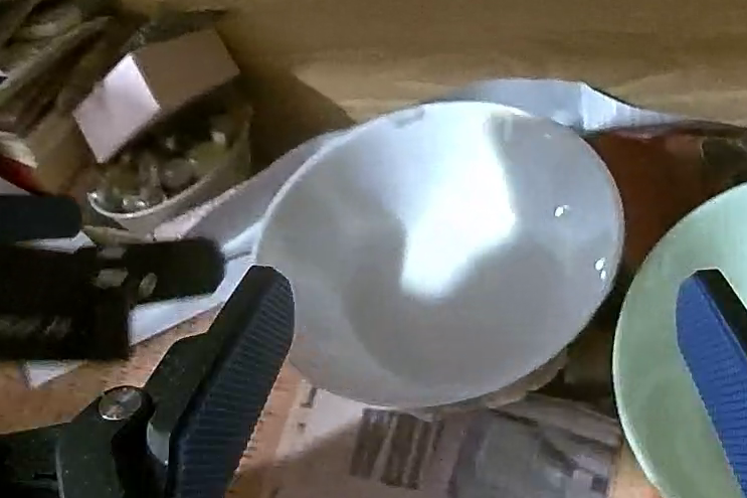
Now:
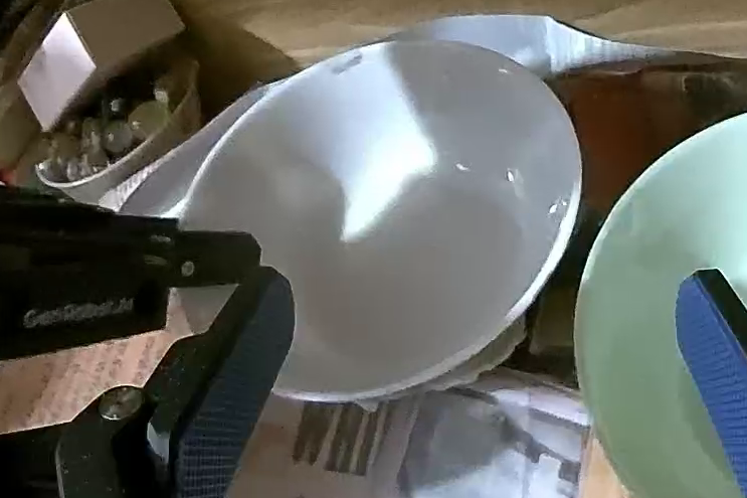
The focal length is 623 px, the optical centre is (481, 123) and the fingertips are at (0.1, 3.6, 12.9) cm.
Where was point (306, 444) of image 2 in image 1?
[362, 460]
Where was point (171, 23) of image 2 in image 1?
[227, 68]
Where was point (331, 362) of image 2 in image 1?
[384, 381]
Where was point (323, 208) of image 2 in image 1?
[385, 247]
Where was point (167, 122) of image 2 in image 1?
[223, 161]
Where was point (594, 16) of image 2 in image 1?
[624, 84]
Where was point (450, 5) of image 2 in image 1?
[494, 68]
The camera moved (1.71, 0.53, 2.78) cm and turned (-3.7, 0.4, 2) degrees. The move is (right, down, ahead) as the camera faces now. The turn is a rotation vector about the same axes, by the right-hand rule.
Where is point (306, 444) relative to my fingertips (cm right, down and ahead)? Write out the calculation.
In image 1: (362, 460)
Lens distortion: too large to triangulate
Estimated depth ≈ 18.3 cm
Right of the camera ≈ -5.9 cm
Down from the camera ≈ 10.8 cm
From the fingertips = (right, down, depth) - fingertips = (-5.9, 10.8, 18.3) - (0.1, 3.6, 12.9) = (-6.0, 7.2, 5.4) cm
Between the fingers? no
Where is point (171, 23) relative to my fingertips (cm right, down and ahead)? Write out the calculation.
In image 1: (227, 68)
Lens distortion: too large to triangulate
Estimated depth ≈ 30.1 cm
Right of the camera ≈ -16.6 cm
Down from the camera ≈ -5.3 cm
From the fingertips = (right, down, depth) - fingertips = (-16.6, -5.3, 30.1) - (0.1, 3.6, 12.9) = (-16.7, -8.9, 17.2) cm
Between the fingers? no
